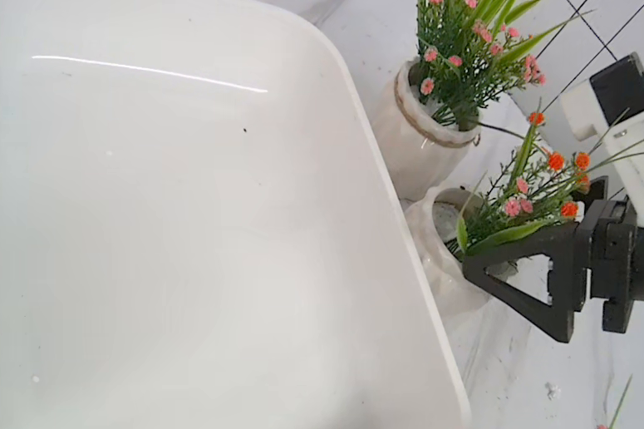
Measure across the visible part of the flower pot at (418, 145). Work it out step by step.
Real size ≈ 8.6 cm
Edge pixels: (375, 99), (448, 174)
Size in pixels = √((448 - 375)² + (174 - 99)²) = 105 px
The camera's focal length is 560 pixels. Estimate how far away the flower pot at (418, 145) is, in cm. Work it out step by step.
Distance from the camera = focal length × real size / size in pixels = 560 × 8.6 / 105 = 45.9 cm
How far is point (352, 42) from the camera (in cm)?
58.1
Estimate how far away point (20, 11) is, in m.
0.36
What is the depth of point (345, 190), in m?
0.41
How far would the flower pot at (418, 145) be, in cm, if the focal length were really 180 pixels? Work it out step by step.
Distance from the camera = focal length × real size / size in pixels = 180 × 8.6 / 105 = 14.7 cm
